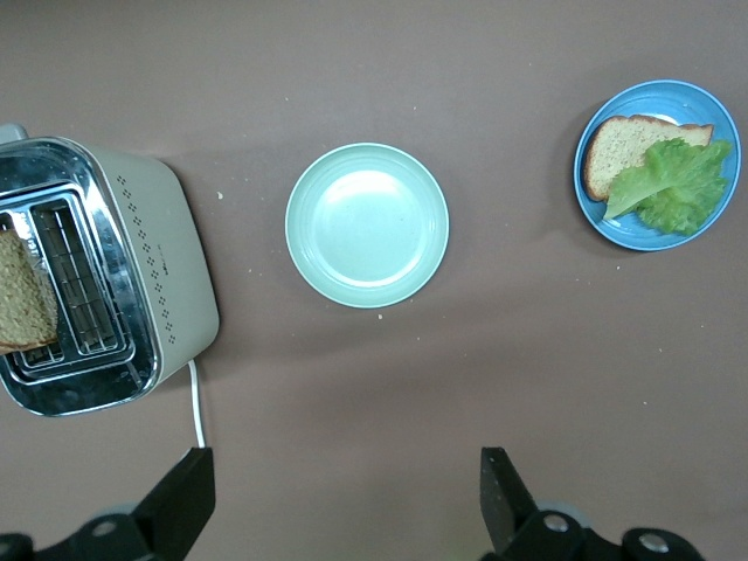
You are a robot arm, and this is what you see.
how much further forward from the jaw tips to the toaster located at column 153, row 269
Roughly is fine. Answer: 28 centimeters along the approach axis.
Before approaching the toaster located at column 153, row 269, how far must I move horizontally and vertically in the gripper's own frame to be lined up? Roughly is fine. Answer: It's 21 centimeters to the left and 5 centimeters up.
